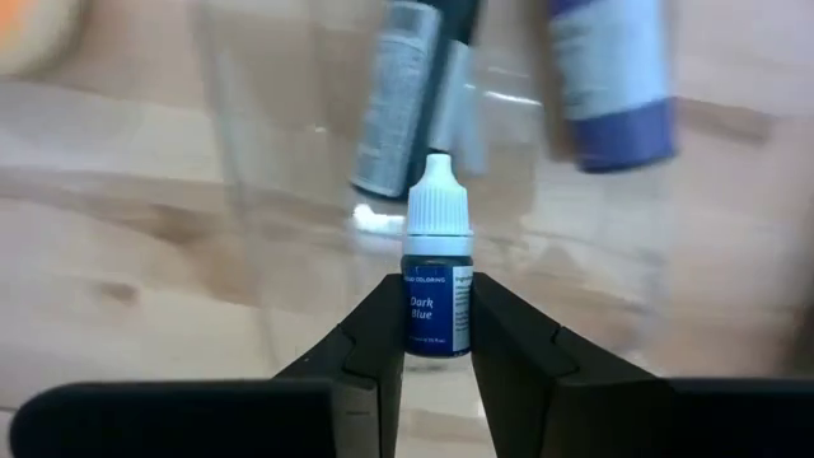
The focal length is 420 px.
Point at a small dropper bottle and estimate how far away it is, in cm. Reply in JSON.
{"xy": [436, 260], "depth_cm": 9.5}
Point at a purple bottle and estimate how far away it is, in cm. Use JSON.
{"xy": [608, 32], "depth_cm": 13.9}
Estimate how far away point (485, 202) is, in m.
0.189
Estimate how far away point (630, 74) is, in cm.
14.2
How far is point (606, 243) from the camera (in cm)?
19.3
